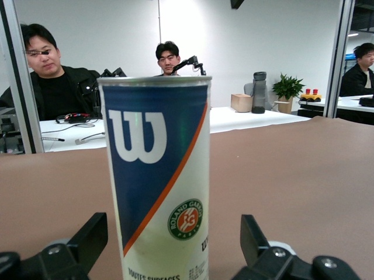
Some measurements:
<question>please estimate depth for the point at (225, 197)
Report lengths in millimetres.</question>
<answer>I'd say 394 millimetres.</answer>
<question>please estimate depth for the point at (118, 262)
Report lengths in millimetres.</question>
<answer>I'd say 257 millimetres.</answer>
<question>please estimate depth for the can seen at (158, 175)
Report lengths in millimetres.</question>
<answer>I'd say 135 millimetres.</answer>
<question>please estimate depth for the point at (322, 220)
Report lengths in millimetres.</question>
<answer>I'd say 326 millimetres.</answer>
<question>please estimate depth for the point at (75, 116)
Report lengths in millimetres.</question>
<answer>I'd say 1194 millimetres.</answer>
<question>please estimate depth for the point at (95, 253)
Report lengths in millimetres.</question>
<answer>I'd say 133 millimetres.</answer>
